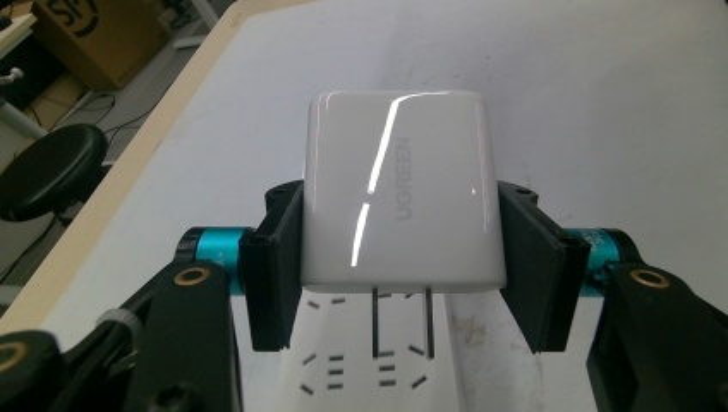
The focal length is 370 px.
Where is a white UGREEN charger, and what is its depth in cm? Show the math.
Pixel: (402, 215)
Opposite edges: (404, 93), (404, 292)
Apparent size = 292 - 93 = 199 px
Real size: about 5.5 cm
Depth = focal length * real size / apparent size = 370 * 5.5 / 199 = 10.2 cm
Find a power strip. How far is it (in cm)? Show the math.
Pixel: (335, 378)
Opposite edges: (287, 351), (452, 351)
Apparent size = 452 - 287 = 165 px
Real size: about 8.2 cm
Depth = focal length * real size / apparent size = 370 * 8.2 / 165 = 18.4 cm
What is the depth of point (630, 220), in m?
0.21
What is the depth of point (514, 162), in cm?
25.2
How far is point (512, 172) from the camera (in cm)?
24.7
